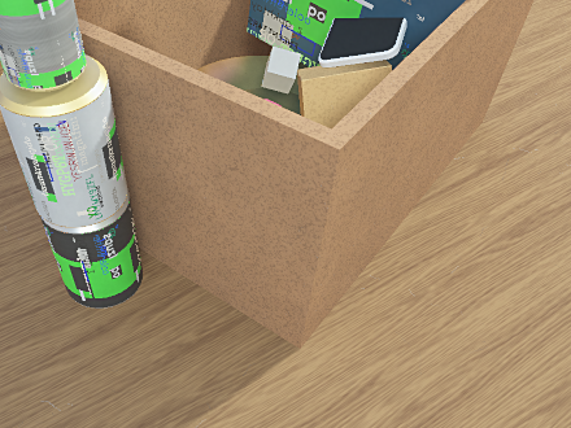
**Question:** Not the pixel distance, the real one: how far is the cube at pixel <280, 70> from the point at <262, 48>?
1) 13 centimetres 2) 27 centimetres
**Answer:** 2

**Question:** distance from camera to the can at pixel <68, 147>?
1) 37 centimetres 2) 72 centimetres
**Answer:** 1

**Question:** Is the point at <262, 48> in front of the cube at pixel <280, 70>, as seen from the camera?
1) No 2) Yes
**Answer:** 1

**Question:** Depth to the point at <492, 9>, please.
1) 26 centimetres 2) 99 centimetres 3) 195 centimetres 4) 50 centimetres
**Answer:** 4

